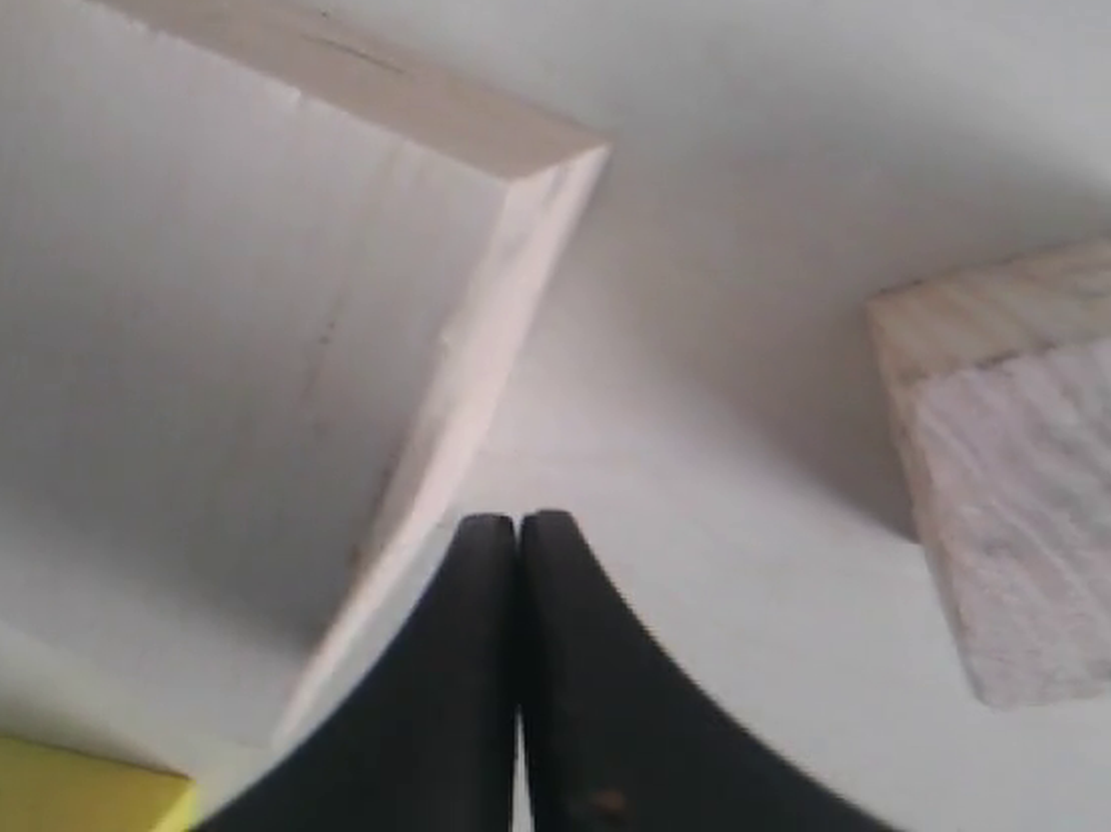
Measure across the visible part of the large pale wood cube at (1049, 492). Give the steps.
Actual size ~ 6.6 cm
Opposite edges: (1007, 264), (1087, 694)
Apparent size = sqrt((1087 - 1007)**2 + (694 - 264)**2) = 437 px
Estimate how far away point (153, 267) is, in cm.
11.4
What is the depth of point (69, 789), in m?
0.232
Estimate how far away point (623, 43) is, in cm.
17.4
